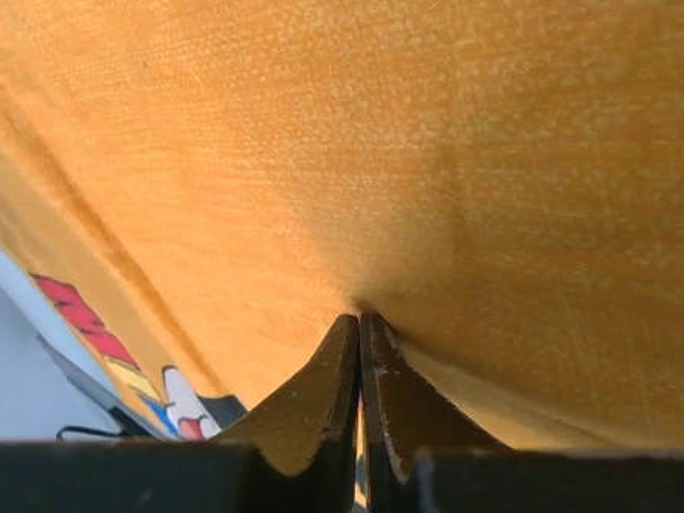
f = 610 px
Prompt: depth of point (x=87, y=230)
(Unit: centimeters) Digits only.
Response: 25

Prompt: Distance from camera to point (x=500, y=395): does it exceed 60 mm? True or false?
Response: true

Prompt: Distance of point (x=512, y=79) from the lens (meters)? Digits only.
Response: 0.08

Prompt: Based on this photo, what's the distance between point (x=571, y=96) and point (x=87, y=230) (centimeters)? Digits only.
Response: 22

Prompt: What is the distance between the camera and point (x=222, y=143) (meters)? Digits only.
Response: 0.14

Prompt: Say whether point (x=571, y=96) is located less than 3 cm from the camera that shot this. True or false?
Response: false

